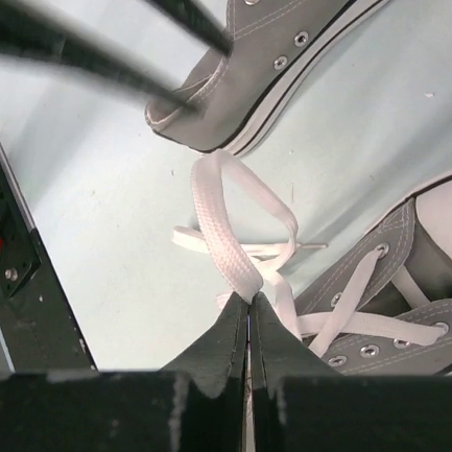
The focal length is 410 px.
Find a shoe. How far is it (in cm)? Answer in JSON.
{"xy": [241, 91], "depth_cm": 24.8}
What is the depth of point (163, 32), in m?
0.356
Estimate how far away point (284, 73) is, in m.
0.255
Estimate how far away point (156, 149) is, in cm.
35.8
